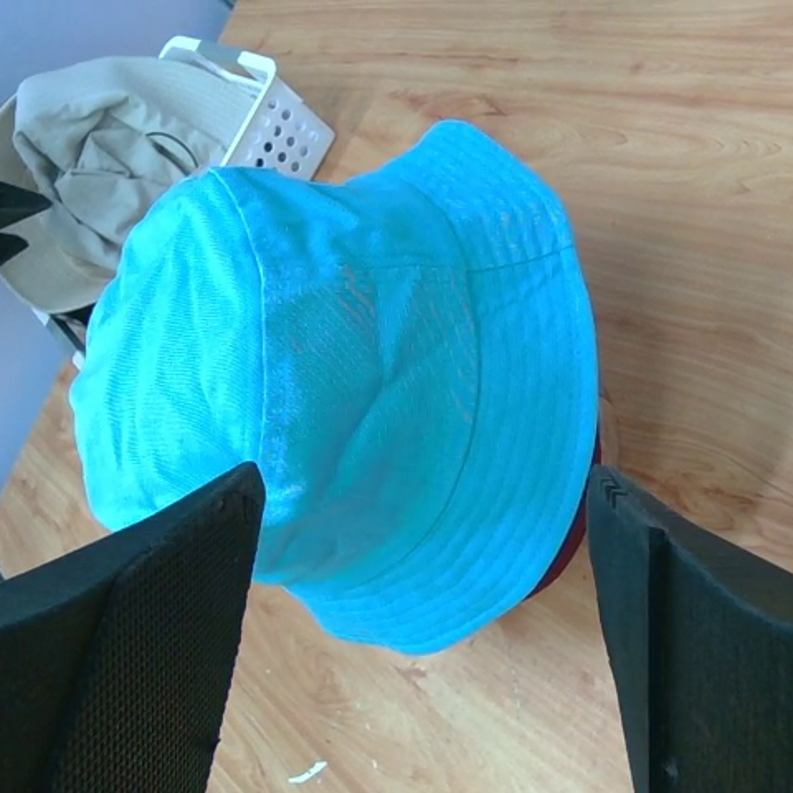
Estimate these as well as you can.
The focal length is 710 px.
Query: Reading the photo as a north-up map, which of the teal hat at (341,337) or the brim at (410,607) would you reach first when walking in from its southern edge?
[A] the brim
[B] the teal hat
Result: A
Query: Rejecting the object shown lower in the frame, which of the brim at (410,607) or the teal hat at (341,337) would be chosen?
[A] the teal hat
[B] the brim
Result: A
